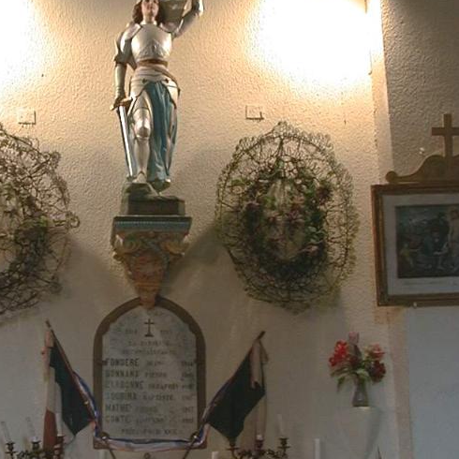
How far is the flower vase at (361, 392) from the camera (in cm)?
587.9
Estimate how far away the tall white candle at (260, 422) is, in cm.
589.5
